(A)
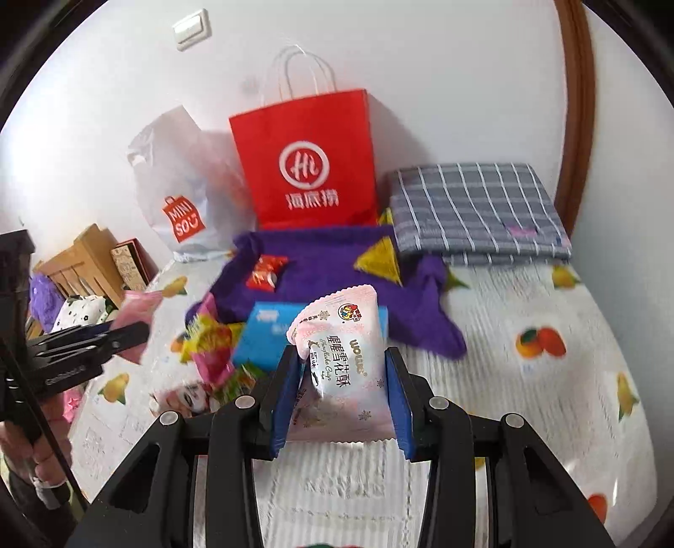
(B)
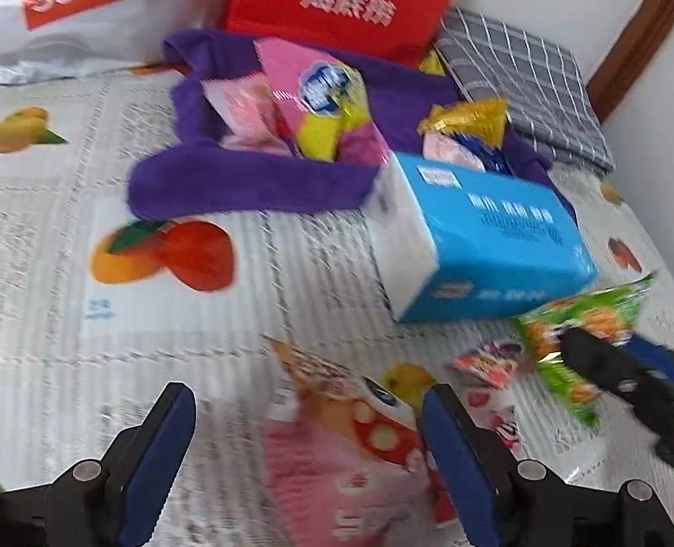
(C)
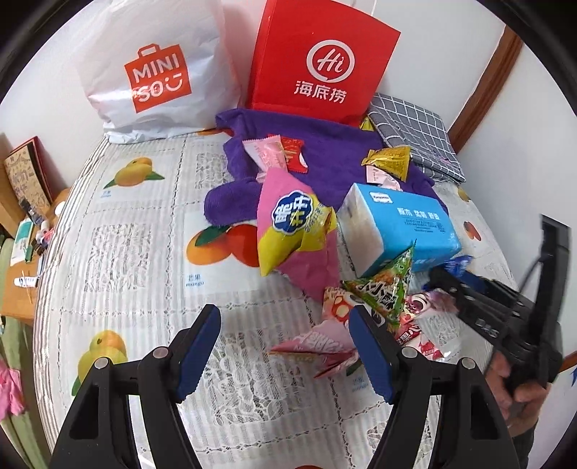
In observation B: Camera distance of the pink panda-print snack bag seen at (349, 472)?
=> about 4.9 inches
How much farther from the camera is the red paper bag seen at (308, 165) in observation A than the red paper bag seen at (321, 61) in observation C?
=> 5.2 inches
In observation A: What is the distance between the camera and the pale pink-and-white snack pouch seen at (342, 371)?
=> about 4.0 inches
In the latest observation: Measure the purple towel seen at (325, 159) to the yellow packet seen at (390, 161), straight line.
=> about 4.6 inches
